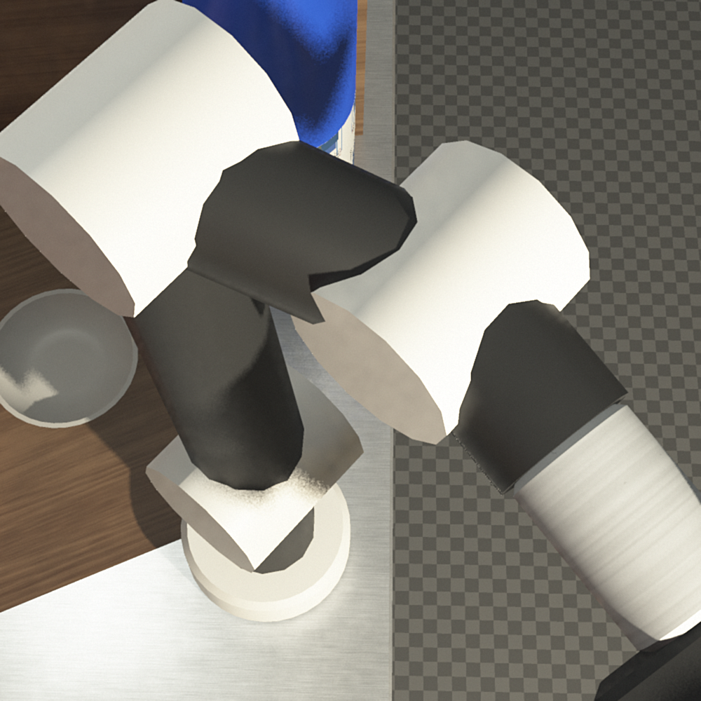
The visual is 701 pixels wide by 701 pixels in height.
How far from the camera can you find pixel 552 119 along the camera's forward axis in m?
1.827

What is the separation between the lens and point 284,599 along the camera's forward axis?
2.576 ft

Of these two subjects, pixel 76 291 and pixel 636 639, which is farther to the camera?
pixel 76 291

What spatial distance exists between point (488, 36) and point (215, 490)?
4.387 ft

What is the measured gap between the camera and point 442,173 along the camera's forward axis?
0.489 m

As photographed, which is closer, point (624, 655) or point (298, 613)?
point (298, 613)

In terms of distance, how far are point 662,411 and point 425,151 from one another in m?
0.449

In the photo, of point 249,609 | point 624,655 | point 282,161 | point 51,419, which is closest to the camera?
point 282,161

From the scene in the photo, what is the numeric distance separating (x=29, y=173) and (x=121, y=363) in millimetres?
439

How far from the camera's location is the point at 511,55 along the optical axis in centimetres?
186.7

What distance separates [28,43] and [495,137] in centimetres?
108.0

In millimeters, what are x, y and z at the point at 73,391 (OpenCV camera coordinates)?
(-170, 25, 867)

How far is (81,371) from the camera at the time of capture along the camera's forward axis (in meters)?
0.872

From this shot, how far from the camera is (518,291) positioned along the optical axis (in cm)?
47.7

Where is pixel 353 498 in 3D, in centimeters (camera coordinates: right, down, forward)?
(0.2, 8.9, 84.6)

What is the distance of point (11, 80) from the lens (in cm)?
83.8

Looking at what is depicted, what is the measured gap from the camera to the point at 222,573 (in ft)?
2.594
